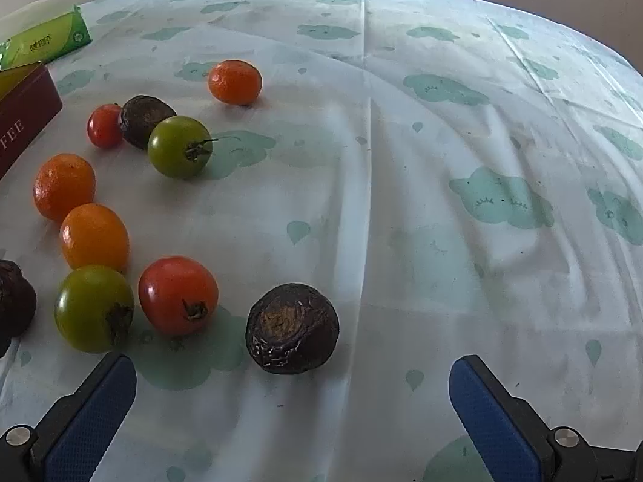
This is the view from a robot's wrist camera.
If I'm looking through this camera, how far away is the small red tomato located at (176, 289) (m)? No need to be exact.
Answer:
That's 0.14 meters.
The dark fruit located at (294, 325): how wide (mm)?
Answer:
Looks like 34 millimeters.
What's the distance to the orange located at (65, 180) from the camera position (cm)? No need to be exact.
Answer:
That's 18 centimeters.
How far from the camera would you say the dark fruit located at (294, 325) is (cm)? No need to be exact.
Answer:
I'd estimate 13 centimeters.
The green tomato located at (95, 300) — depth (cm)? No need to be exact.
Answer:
I'd say 13 centimeters.
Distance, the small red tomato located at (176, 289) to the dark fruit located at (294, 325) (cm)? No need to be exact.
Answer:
Close to 5 centimeters.
